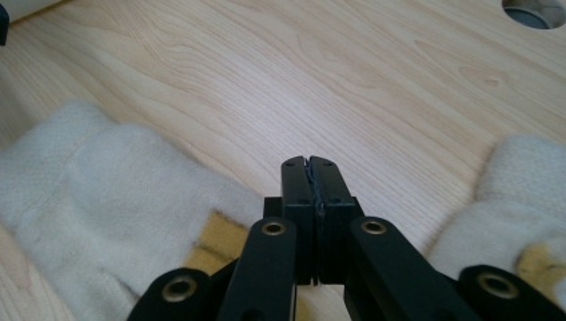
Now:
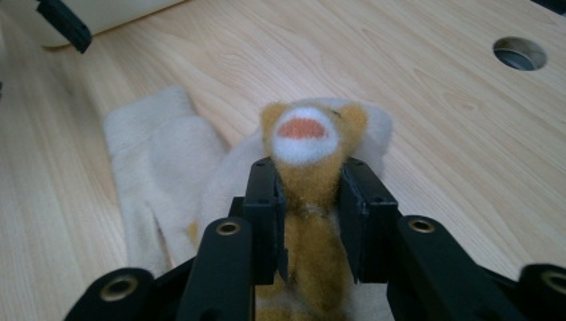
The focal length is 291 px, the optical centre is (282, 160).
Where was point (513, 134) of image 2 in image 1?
[553, 109]
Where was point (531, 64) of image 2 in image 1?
[545, 23]
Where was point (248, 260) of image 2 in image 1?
on the gripper
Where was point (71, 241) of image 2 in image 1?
out of view
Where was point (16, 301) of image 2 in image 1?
out of view
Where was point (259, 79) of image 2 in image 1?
[220, 74]
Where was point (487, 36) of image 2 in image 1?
out of view
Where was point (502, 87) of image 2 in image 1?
[525, 52]
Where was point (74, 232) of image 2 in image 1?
out of view
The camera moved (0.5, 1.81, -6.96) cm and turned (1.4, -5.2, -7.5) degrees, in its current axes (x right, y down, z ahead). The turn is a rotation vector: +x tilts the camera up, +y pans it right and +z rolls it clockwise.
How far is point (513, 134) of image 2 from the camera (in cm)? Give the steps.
Match in image 1: (553, 109)
Lens distortion: small
Without the rotation = (553, 109) rotated by (-1.4, 5.2, 7.5) degrees = (611, 153)
Shift in x = 611 − 513 = 98 px
Pixels from centre = 611 − 282 = 329 px
Depth = (focal length × move right − pixels from centre × move ahead) / shift = (291 × 0.5 − 329 × (-6.96)) / 98 = (145.5 − (-2289.84)) / 98 = 2435.34 / 98 = 24.9 cm
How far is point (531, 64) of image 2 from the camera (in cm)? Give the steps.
Match in image 1: (545, 23)
Lens distortion: small
Without the rotation = (545, 23) rotated by (-1.4, 5.2, 7.5) degrees = (611, 59)
Shift in x = 611 − 531 = 80 px
Pixels from centre = 611 − 282 = 329 px
Depth = (focal length × move right − pixels from centre × move ahead) / shift = (291 × 0.5 − 329 × (-6.96)) / 80 = (145.5 − (-2289.84)) / 80 = 2435.34 / 80 = 30.4 cm
